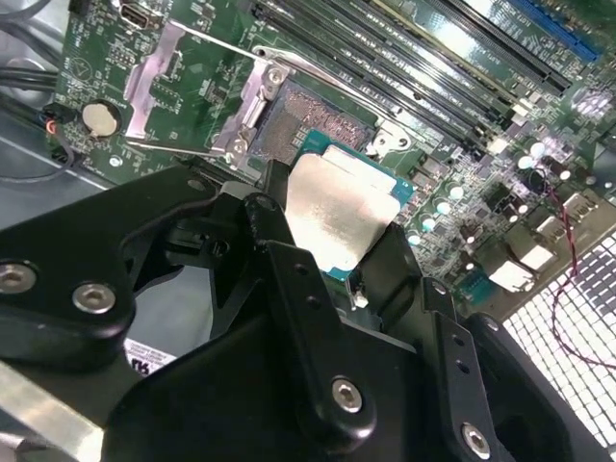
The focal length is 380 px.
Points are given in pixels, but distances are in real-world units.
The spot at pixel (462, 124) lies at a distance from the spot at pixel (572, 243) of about 3.6 inches.
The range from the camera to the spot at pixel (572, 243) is 8.4 inches.
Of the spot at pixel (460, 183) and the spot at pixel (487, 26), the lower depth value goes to the spot at pixel (487, 26).
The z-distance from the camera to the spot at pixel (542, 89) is 8.1 inches.
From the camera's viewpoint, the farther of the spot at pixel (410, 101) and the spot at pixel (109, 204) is the spot at pixel (410, 101).
